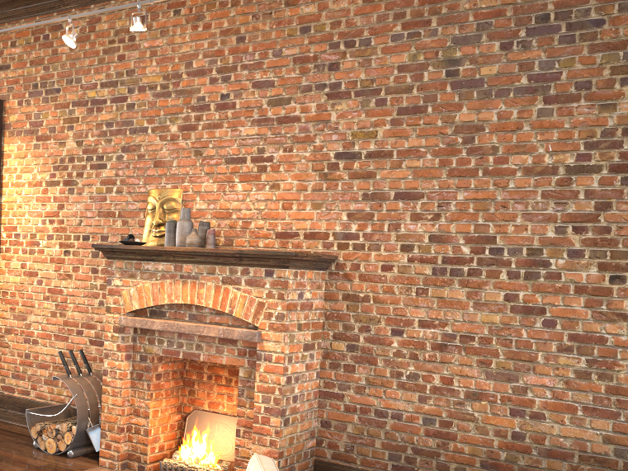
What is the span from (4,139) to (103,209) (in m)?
1.68

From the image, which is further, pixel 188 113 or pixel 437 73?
pixel 188 113

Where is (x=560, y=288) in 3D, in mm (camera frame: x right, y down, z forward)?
(1599, 347, 4815)

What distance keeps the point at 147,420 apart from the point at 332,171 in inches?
100.0

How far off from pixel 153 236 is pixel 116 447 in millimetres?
1867

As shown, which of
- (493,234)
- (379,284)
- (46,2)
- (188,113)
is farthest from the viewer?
(46,2)

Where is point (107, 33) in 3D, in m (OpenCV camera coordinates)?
(-1.95, -1.90, 7.04)

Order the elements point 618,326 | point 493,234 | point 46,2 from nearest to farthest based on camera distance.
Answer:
point 618,326, point 493,234, point 46,2

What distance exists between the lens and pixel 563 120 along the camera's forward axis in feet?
16.1

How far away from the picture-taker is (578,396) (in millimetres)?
4701

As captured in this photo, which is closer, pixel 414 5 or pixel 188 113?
pixel 414 5

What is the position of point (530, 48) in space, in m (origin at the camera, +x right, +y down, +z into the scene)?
(1.42, -1.23, 5.05)

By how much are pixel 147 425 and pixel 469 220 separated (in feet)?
10.1

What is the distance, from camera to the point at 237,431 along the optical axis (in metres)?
5.46

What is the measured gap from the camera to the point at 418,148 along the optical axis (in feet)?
17.7

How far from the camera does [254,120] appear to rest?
6.12 metres

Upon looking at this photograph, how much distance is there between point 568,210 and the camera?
483 cm

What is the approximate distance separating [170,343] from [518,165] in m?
2.98

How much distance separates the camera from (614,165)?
4.72m

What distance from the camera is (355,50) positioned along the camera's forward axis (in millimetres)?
5702

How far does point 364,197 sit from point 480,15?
1.47m

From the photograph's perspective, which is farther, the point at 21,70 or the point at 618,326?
the point at 21,70

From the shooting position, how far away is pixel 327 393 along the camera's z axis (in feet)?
18.4
